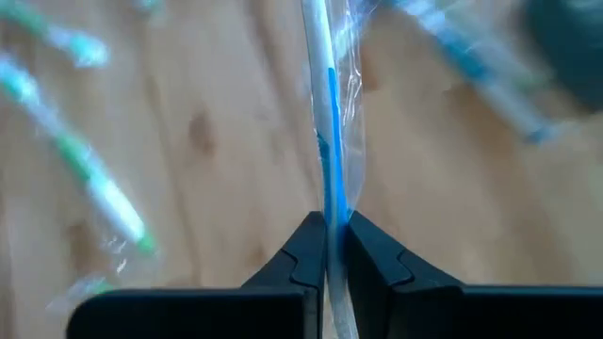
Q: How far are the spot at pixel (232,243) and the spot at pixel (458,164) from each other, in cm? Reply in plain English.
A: Going straight from the spot at pixel (232,243) to the spot at pixel (458,164) covers 18 centimeters.
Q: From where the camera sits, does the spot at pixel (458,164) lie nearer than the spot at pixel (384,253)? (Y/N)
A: N.
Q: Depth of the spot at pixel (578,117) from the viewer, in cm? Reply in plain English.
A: The camera sees the spot at pixel (578,117) at a depth of 24 centimeters.
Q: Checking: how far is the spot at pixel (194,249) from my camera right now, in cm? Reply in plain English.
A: Along the camera's viewing axis, the spot at pixel (194,249) is 22 centimeters out.
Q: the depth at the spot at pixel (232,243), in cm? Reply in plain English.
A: Relative to the camera, the spot at pixel (232,243) sits at a depth of 22 centimeters.
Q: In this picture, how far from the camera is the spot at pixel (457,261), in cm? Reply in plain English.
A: In camera coordinates, the spot at pixel (457,261) has a depth of 22 centimeters.
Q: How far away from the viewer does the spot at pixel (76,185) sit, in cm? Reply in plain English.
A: The spot at pixel (76,185) sits 23 centimeters from the camera.
